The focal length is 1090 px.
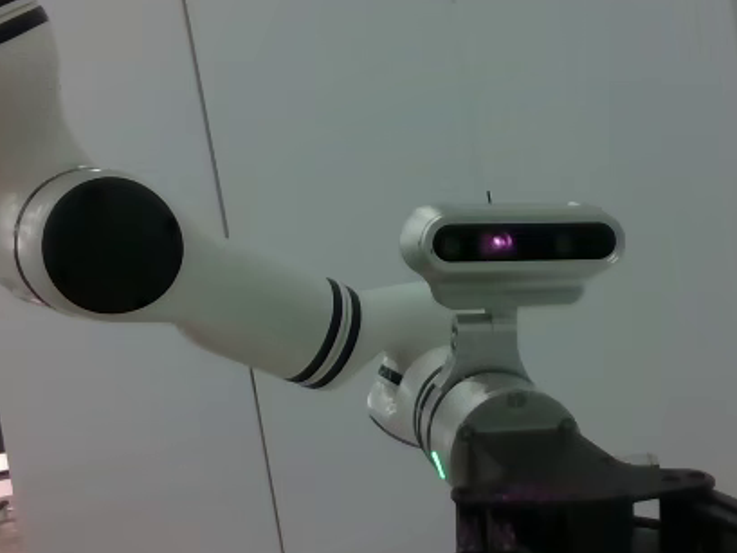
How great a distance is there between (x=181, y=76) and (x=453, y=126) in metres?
0.384

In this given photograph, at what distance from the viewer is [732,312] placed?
1.432 m

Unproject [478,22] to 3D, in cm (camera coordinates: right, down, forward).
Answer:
(14.9, -34.6, 147.7)

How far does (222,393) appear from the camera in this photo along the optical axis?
1.532 meters

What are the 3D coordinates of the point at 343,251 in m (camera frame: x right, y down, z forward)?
(-0.035, -0.035, 1.507)

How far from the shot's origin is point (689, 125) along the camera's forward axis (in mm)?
1436

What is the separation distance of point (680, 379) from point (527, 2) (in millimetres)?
549

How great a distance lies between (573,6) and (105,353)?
801mm

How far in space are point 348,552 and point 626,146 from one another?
670mm

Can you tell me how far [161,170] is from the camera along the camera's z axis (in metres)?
1.538

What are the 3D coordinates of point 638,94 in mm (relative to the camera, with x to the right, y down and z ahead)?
(363, -245, 1446)

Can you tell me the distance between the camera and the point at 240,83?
1.524m

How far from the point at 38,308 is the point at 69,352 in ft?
0.242

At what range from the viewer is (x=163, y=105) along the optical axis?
1.536 m

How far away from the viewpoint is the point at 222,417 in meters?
1.532

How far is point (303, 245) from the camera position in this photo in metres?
1.515

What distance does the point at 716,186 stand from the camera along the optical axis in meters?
1.433

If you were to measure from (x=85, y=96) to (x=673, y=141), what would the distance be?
2.649ft
